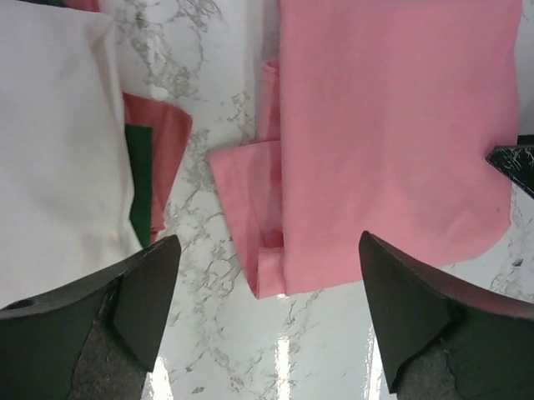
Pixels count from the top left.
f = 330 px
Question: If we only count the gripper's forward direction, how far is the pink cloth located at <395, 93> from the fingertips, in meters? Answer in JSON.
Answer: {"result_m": 0.117}

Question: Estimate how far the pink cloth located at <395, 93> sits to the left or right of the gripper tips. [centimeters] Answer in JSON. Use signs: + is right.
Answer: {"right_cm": 8.6}

